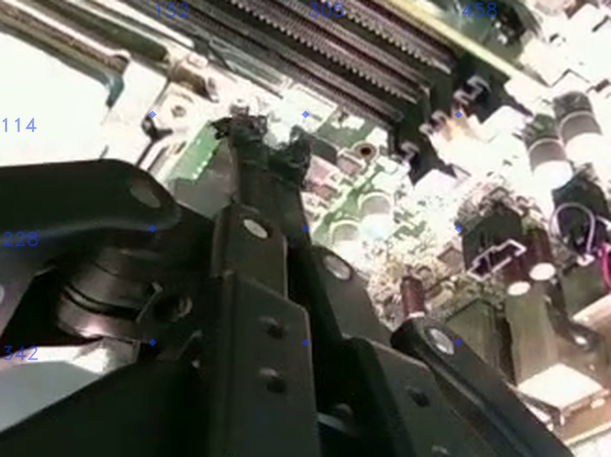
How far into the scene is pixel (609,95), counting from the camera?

Depth: 16.7 cm.

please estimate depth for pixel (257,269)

Maybe 11.3 cm.

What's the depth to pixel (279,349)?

I'd say 8.9 cm.

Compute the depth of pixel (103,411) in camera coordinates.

It's roughly 7.6 cm from the lens.

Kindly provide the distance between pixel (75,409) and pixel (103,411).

Estimated: 0.3 cm.

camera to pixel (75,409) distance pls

It's 7.4 cm away.

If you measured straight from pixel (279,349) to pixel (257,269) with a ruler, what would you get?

2.5 cm

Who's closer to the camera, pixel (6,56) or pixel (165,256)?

Should be pixel (165,256).

